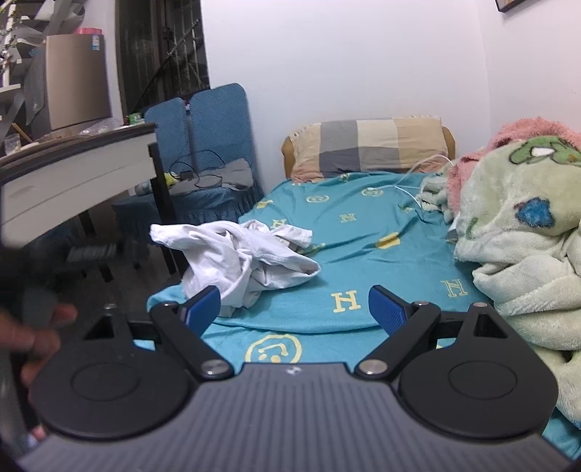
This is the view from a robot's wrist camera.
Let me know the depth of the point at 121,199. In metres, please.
Depth: 1.392 metres.
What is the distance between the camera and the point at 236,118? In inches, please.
That's 55.3 inches.
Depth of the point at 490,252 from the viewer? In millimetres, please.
The camera is 307 millimetres from the point at 490,252.
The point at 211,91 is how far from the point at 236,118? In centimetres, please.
That's roughly 23.6 centimetres.
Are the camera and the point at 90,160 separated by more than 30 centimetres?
Yes.
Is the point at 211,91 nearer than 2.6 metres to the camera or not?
Yes.
